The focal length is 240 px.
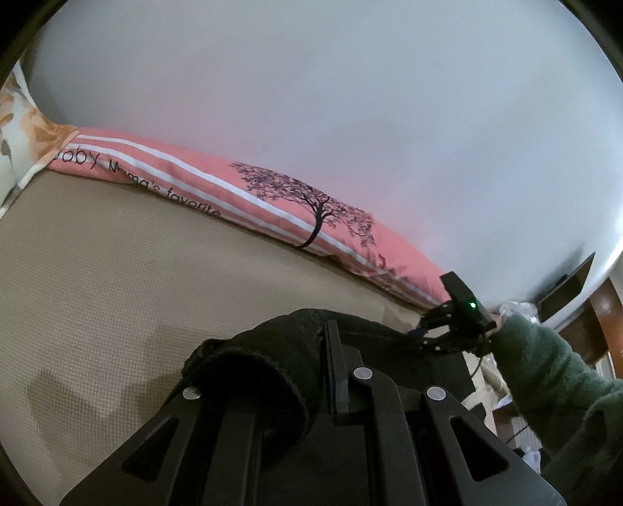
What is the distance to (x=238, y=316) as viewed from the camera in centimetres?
23.5

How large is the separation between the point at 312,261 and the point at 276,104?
0.918 feet

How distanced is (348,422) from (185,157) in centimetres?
30.1

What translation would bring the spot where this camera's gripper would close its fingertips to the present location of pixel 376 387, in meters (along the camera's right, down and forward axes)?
(0.021, 0.006, -0.061)

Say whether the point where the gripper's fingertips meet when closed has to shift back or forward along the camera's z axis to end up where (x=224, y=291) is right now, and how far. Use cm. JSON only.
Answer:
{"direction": "forward", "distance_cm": 10.9}

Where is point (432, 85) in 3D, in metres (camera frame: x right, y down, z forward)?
(0.228, -0.340, 0.321)

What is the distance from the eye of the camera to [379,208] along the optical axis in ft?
1.750

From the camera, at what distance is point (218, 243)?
0.882 feet

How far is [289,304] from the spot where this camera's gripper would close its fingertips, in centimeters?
16.1

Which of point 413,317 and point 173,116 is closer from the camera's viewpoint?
point 173,116

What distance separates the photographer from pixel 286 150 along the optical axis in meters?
0.414

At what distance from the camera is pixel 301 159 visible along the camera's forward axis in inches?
16.95

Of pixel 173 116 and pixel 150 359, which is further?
pixel 173 116

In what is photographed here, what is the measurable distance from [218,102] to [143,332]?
37.8cm

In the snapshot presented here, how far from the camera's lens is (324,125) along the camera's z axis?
38.3 cm

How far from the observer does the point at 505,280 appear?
86.0 centimetres

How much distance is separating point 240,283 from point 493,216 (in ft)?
2.402

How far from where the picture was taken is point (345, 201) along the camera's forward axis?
510 millimetres

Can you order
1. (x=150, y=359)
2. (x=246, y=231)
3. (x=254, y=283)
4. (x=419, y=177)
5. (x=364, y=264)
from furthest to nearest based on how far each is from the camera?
(x=419, y=177) > (x=364, y=264) > (x=246, y=231) > (x=254, y=283) > (x=150, y=359)

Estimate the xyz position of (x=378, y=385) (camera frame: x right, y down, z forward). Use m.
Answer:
(0.022, 0.041, 0.071)

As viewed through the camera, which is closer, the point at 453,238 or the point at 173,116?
the point at 173,116

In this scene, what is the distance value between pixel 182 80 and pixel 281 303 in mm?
411

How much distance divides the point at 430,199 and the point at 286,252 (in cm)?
39.7

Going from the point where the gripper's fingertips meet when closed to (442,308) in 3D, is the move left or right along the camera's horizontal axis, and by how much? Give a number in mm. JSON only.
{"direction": "right", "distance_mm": 234}

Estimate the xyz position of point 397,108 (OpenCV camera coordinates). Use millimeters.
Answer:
(158, -288, 360)

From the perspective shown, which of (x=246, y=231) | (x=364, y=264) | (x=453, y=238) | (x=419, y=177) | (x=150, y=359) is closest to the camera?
(x=150, y=359)

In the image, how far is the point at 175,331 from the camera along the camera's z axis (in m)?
0.181
